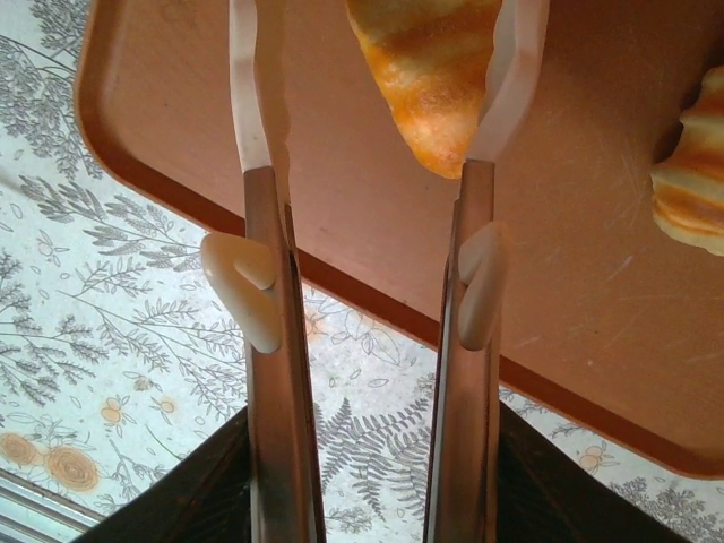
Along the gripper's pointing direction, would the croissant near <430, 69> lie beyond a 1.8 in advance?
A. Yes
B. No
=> A
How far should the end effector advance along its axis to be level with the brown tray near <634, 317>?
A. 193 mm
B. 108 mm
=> B
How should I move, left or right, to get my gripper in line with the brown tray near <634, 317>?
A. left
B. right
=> B
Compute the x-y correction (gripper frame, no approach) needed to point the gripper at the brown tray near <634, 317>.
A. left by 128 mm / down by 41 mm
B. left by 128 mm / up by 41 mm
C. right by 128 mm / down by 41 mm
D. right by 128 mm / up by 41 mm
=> C
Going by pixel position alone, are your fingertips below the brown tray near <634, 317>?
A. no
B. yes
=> B
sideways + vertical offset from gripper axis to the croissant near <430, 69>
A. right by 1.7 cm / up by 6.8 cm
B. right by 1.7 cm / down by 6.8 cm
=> A
